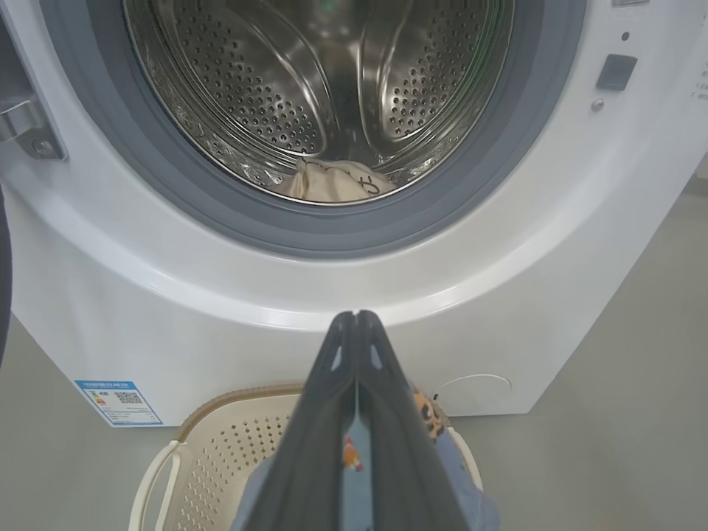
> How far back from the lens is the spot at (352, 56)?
Somewhere near 53.0 centimetres.
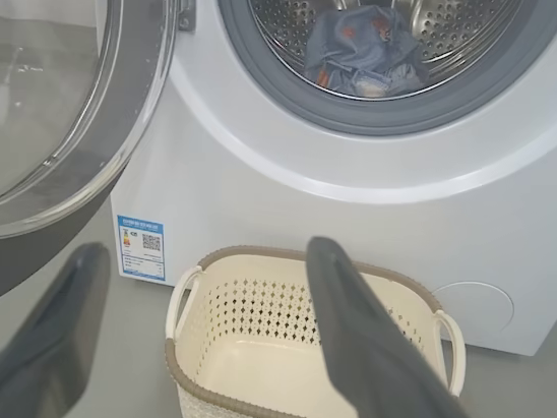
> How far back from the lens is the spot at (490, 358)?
Somewhere near 70.2 centimetres.
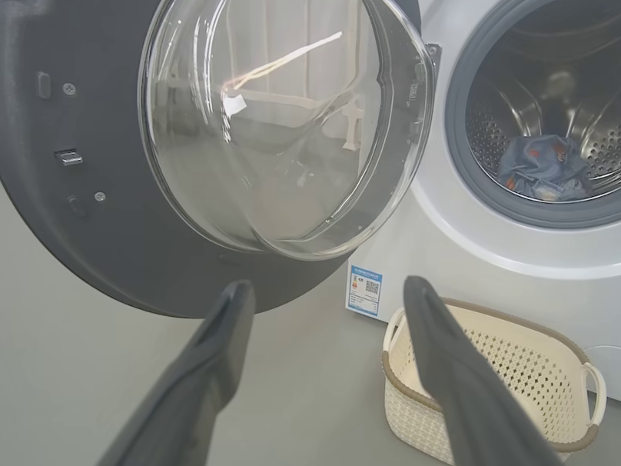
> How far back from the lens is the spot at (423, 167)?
Somewhere near 59.1 centimetres.
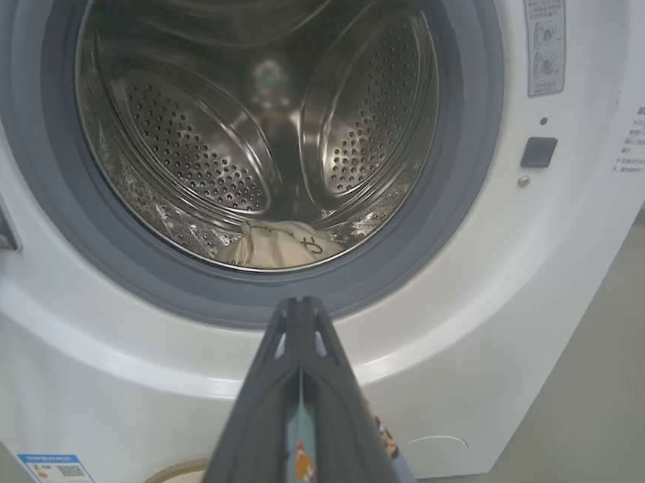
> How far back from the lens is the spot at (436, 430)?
Somewhere near 41.7 centimetres.
